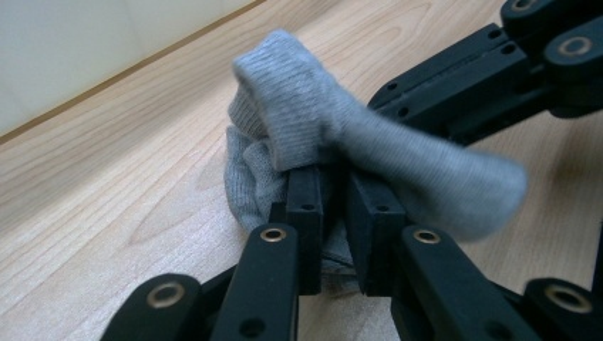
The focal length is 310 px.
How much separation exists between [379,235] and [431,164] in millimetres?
22

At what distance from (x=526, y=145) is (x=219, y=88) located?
157 mm

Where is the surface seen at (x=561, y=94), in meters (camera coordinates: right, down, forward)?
(0.058, -0.017, 0.069)

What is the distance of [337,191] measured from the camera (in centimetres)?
9.2

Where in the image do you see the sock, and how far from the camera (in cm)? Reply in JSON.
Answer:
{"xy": [285, 107], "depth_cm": 7.7}

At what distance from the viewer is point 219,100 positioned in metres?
0.154

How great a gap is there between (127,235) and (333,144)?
83mm

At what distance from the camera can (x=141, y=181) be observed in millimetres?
124

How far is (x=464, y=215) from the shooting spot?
75 millimetres

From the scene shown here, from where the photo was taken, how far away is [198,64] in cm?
16.9

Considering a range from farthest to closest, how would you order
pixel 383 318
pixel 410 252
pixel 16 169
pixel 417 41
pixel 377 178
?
pixel 417 41, pixel 16 169, pixel 383 318, pixel 377 178, pixel 410 252

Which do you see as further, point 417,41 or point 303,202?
point 417,41

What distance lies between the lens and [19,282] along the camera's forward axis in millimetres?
99

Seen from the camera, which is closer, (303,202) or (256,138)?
(303,202)

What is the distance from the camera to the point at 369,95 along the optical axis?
164mm

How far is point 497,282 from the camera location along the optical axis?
11.1 cm

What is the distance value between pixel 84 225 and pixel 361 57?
0.162 meters

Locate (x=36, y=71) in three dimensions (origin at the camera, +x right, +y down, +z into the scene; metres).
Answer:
(-0.106, -0.040, 0.123)
